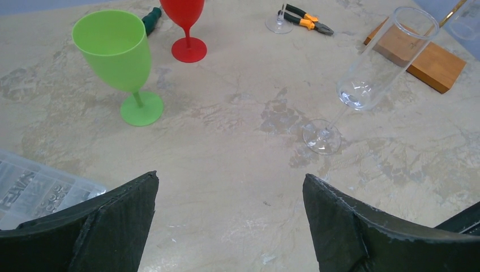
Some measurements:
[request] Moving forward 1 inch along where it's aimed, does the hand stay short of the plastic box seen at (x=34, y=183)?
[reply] Yes
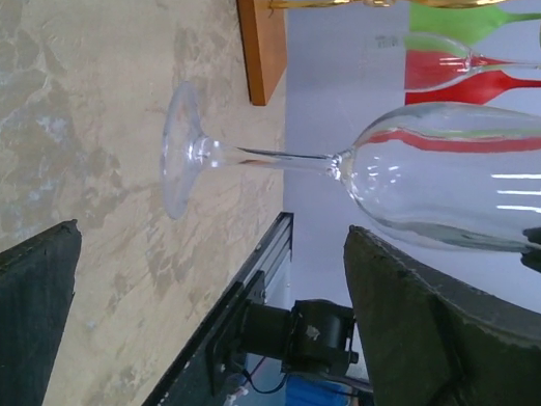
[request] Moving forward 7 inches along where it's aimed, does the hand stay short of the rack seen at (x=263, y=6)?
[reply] Yes
